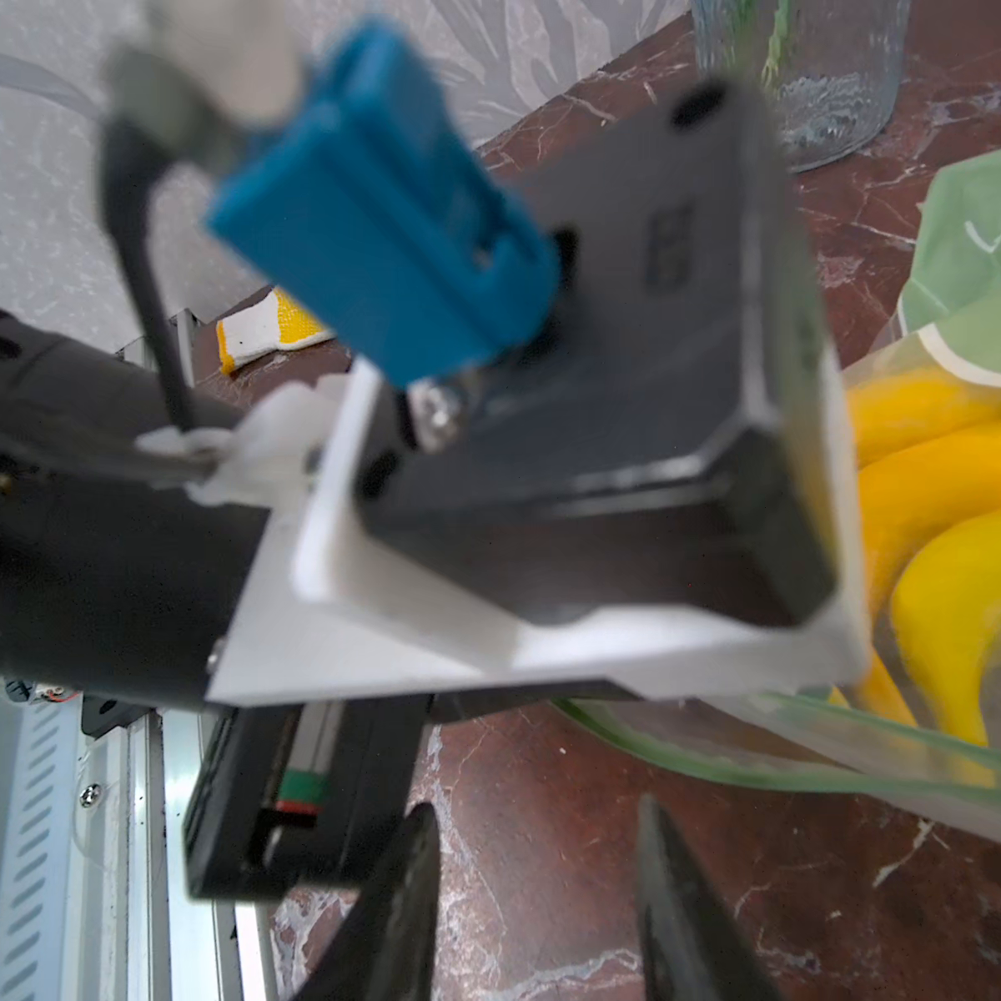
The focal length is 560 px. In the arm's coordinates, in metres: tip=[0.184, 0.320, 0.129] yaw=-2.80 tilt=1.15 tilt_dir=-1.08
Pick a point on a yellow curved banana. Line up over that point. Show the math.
Yellow curved banana: pixel (910, 408)
Spot straight below the gripper: (654, 897)
Offset right in the picture ≈ 0.113 m
Offset up in the picture ≈ 0.126 m
Picture right, in the arm's axes = (cos(yaw), sin(yaw)) = (cos(-2.80), sin(-2.80)) = (-0.942, -0.335)
Picture up, in the arm's axes = (-sin(yaw), cos(yaw)) = (0.335, -0.942)
Move = offset right × picture right + offset up × picture up = 0.113 × (-0.942, -0.335) + 0.126 × (0.335, -0.942) = (-0.064, -0.157) m
New position = tip + move = (0.184, 0.320) + (-0.064, -0.157) = (0.120, 0.163) m
Distance to move = √((-0.064)² + (-0.157)²) = 0.170 m
Lined up already (within 0.02 m)? 0.170 ≥ 0.02, so no
